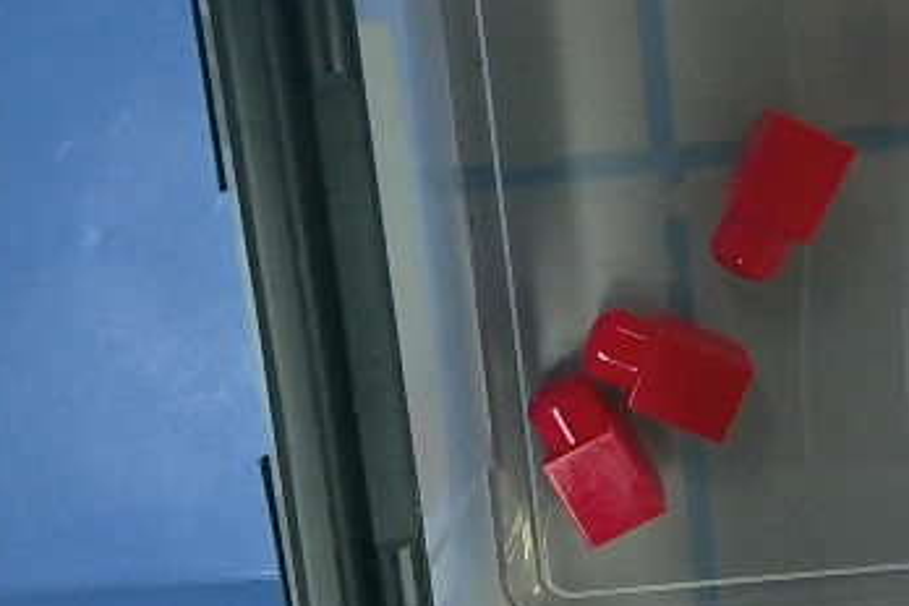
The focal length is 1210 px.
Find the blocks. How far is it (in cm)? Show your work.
Location: (782, 186)
Opposite edges: (738, 275), (813, 126)
Size in the image = sqrt((813 - 738)^2 + (275 - 126)^2) = 167 px
Physical size: about 5.8 cm
Distance = focal length * physical size / size in the image = 1210 * 5.8 / 167 = 42.0 cm
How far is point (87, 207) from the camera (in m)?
0.459
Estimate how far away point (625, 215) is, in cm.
44.9
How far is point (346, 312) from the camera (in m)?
0.282
